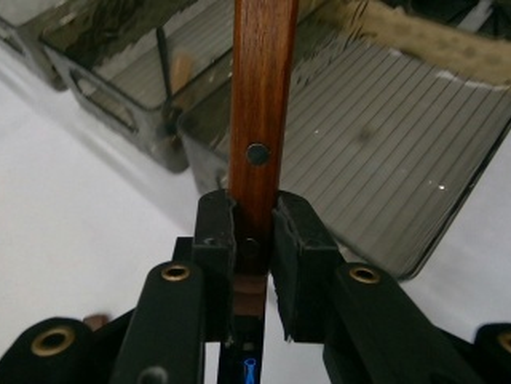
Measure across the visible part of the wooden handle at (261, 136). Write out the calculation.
Actual size ≈ 1.2 cm
Edges: (232, 135), (283, 137)
Size in pixels = √((283 − 232)² + (137 − 135)²) = 51 px
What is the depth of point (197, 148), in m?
0.21
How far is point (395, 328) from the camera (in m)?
0.05
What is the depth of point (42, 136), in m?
0.34
